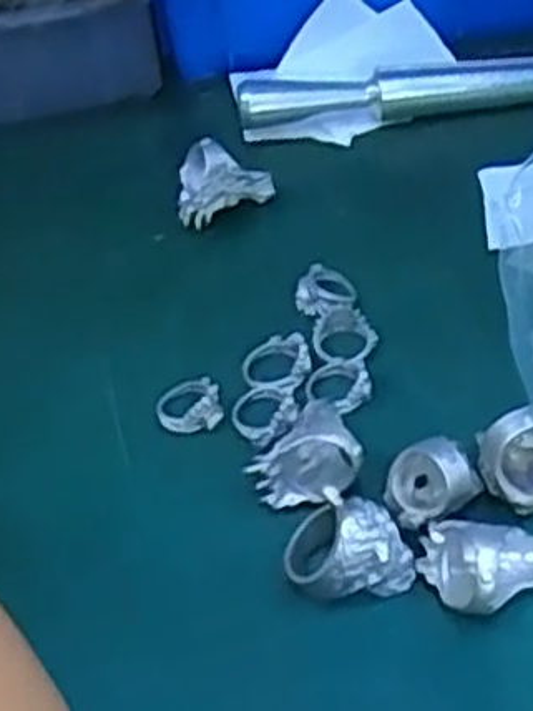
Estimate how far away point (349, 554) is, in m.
0.30
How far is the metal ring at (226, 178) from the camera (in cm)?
42.8
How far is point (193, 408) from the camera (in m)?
0.36
